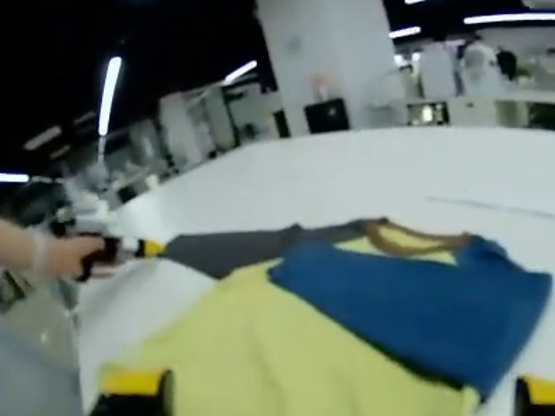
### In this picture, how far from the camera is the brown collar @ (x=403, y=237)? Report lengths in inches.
The depth is 13.6 inches.

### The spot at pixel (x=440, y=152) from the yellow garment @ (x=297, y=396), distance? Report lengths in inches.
About 26.8 inches apart.

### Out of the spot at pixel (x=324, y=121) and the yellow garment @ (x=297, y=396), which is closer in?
The yellow garment @ (x=297, y=396), I think.

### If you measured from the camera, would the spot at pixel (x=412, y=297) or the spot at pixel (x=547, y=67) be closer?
Should be the spot at pixel (x=412, y=297).

